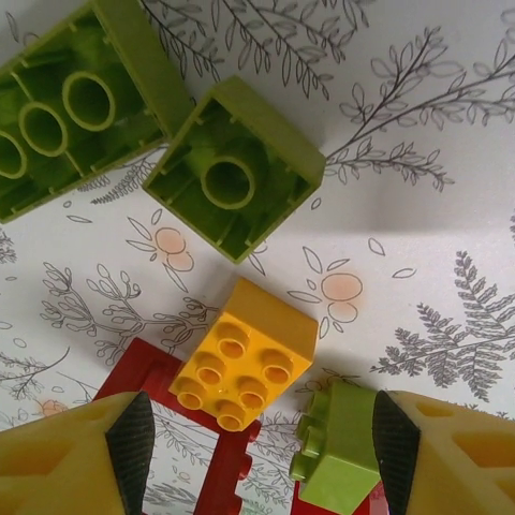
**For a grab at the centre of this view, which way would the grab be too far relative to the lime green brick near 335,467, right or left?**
Left

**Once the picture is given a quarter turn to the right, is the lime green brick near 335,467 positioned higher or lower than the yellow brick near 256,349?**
Lower

